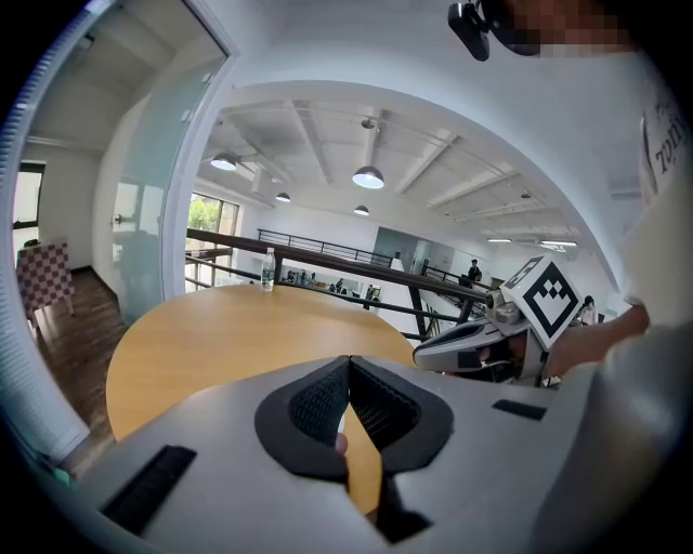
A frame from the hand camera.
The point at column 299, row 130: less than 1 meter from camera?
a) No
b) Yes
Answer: a
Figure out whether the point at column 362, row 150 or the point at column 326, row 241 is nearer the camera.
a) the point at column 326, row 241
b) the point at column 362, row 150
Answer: b
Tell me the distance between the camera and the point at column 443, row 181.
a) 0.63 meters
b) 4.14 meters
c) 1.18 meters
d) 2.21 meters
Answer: b
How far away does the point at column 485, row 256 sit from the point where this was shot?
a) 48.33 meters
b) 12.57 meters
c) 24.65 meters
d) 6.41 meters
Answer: d
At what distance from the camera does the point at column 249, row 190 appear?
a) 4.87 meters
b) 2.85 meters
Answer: a
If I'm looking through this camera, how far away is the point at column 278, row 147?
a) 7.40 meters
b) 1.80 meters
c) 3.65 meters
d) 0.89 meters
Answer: c
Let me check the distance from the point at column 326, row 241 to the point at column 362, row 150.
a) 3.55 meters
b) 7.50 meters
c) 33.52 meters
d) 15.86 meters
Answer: a
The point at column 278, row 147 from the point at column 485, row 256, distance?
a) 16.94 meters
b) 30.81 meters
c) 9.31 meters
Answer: c
